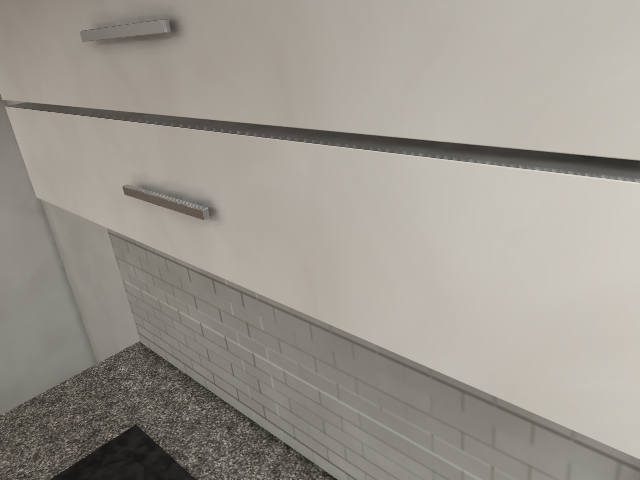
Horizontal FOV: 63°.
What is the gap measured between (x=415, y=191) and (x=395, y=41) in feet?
0.65

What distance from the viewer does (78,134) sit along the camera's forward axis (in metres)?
1.48

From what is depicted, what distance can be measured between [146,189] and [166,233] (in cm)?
12.1

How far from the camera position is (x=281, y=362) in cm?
168.0

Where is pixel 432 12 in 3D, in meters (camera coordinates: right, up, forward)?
(0.132, 0.266, 0.607)

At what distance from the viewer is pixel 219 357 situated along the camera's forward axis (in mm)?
1999

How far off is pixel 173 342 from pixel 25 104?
3.623 ft

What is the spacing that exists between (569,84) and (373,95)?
258 millimetres

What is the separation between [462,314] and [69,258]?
3201mm

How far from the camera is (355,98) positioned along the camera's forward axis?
0.73 meters

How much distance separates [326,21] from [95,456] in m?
1.83

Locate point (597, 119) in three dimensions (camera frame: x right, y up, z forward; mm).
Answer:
(281, 122, 526)

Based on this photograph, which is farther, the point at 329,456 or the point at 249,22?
the point at 329,456

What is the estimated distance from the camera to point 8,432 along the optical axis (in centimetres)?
211.7

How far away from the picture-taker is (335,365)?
1.47 metres

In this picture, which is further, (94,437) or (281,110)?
(94,437)

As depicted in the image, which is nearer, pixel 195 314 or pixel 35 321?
pixel 195 314

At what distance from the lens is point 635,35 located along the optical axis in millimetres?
478

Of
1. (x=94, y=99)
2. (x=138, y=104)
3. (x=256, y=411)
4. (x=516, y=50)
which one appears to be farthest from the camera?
(x=256, y=411)

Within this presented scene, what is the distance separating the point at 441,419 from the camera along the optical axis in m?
1.25

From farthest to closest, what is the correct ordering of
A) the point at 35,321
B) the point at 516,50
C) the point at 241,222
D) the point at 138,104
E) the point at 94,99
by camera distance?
the point at 35,321 → the point at 94,99 → the point at 138,104 → the point at 241,222 → the point at 516,50

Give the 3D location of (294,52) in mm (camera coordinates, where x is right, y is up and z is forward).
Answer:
(-38, 283, 783)

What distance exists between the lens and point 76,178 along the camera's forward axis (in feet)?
5.33
